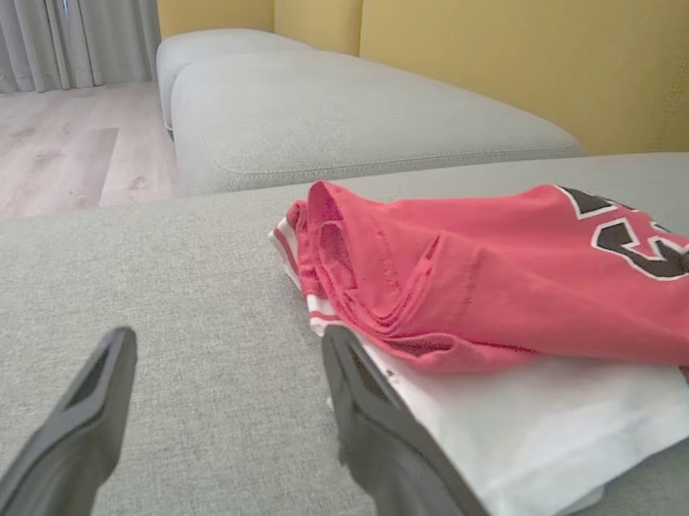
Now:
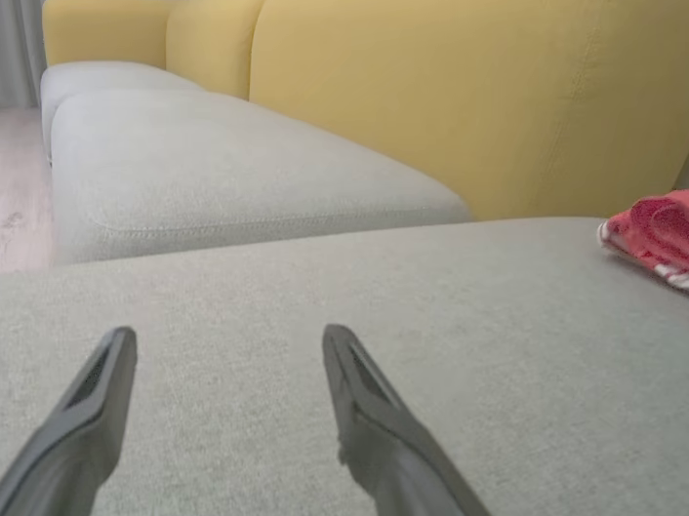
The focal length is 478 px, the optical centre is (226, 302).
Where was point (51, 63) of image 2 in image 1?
[165, 36]
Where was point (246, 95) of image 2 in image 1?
[356, 51]
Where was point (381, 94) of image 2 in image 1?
[497, 39]
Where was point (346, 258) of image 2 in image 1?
[447, 181]
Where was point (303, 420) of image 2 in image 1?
hidden
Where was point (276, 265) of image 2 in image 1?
[384, 187]
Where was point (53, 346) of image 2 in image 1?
[216, 235]
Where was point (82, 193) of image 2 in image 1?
[210, 145]
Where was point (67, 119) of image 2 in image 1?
[188, 85]
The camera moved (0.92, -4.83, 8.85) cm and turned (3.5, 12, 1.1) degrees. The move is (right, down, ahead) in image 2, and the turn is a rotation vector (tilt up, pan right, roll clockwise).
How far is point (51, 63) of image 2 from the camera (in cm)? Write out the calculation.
Match in image 1: (165, 36)
Lens distortion: small
Corrected for the turn = (165, 36) rotated by (-3.5, -12, -1.1) degrees = (58, 63)
Disparity in x = 58 - 51 = 7 px, too small to triangulate
Estimated depth ~ 240.6 cm
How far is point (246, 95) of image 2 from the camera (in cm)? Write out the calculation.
Match in image 1: (356, 51)
Lens distortion: small
Corrected for the turn = (356, 51) rotated by (-3.5, -12, -1.1) degrees = (246, 93)
Disparity in y = 93 - 95 = -2 px, too small to triangulate
Estimated depth ~ 155.1 cm
